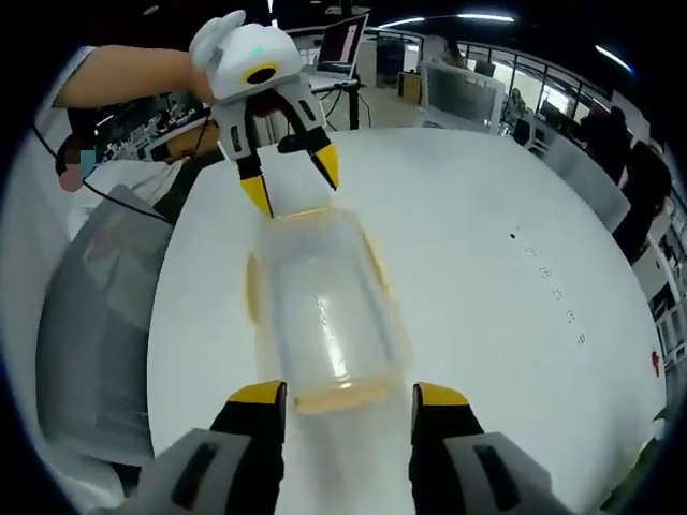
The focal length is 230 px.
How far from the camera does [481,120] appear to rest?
0.794 m

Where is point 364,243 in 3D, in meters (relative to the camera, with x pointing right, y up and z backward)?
(0.027, 0.041, -0.304)

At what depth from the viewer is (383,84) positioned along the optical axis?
400.9 cm

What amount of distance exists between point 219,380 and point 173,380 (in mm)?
75

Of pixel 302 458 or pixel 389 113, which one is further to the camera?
pixel 389 113

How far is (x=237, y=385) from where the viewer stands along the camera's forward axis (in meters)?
0.199

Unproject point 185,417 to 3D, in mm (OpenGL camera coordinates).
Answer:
(-183, -167, -170)

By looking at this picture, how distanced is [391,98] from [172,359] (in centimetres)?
548.7

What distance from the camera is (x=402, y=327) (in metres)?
0.233

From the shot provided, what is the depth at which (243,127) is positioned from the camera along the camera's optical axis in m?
0.165

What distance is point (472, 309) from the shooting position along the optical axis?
0.238m

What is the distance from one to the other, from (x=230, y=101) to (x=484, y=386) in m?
0.378

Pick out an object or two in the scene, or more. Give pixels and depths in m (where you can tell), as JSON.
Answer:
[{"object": "container", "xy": [322, 321], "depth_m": 0.241}, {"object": "laptop", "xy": [347, 43]}, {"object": "chair", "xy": [91, 342]}]

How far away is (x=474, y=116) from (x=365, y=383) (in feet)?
4.163

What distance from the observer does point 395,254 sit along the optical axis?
29.0 centimetres

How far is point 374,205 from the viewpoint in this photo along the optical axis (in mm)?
350

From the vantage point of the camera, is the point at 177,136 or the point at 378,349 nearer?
the point at 378,349

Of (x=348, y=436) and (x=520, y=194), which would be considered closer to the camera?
(x=348, y=436)
